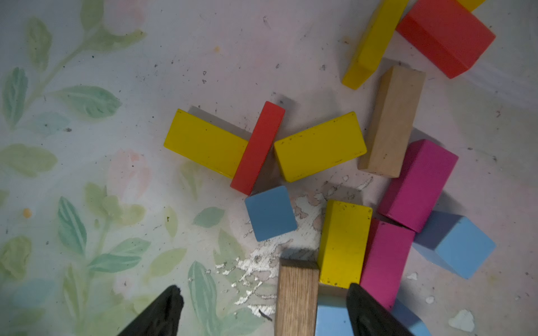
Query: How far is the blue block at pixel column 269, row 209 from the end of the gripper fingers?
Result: 2 inches.
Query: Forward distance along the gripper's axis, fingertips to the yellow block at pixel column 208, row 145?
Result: 3 inches.
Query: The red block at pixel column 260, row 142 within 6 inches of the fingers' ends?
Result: Yes.
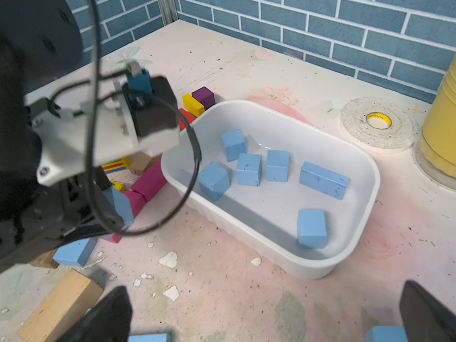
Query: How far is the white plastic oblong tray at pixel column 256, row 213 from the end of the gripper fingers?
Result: 10 inches.
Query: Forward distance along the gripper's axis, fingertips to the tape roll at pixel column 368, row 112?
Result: 15 inches.
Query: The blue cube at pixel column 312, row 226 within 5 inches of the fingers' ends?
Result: No.
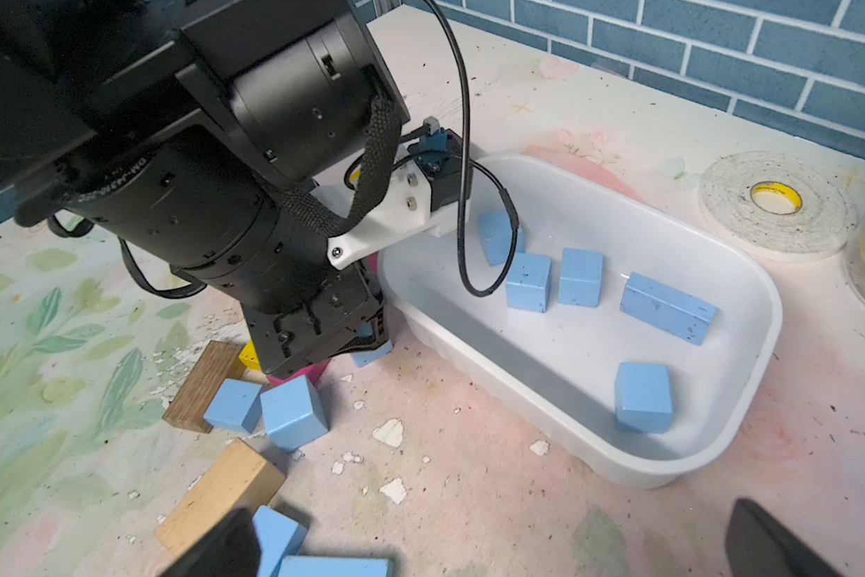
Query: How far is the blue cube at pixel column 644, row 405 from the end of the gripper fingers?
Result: 9 inches.
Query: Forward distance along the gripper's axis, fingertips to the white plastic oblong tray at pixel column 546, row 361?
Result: 8 inches.
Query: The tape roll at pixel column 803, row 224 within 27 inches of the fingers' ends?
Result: Yes.
